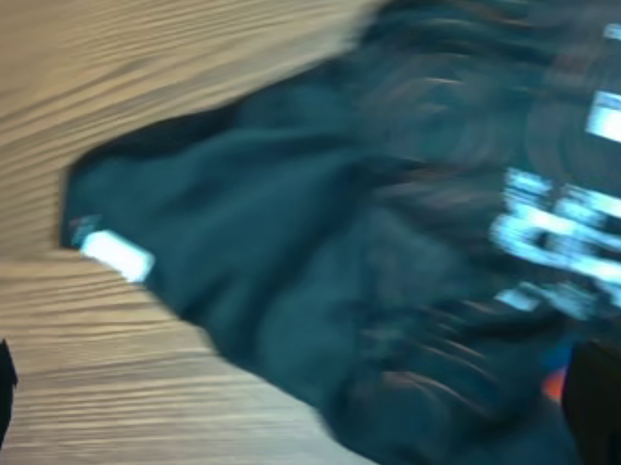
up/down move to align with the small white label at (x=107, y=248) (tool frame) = Down by 14 cm.
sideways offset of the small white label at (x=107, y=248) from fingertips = Left by 12 cm.
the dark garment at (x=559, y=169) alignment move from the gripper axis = Right by 15 cm, then down by 8 cm.
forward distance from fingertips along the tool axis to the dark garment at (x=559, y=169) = 22 cm.
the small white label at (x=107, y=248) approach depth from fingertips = 24 cm.
